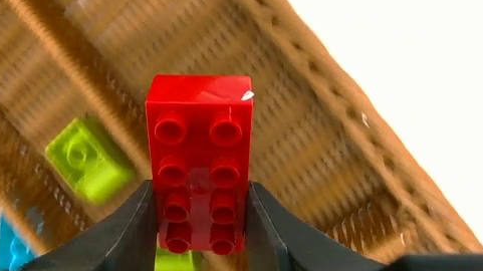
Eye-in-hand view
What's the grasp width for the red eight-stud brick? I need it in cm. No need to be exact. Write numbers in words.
three centimetres
